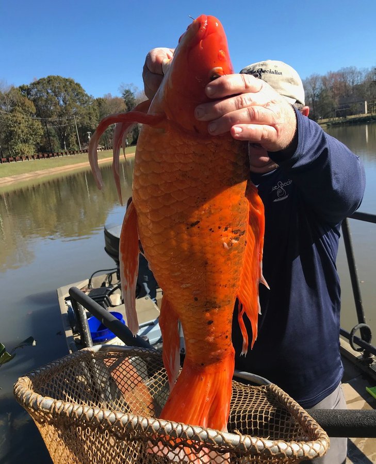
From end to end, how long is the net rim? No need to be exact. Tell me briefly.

I make the net rim about 0.44 metres.

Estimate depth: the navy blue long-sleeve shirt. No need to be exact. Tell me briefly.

It's roughly 1.18 metres from the lens.

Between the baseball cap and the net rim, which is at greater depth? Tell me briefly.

The baseball cap is the more distant one.

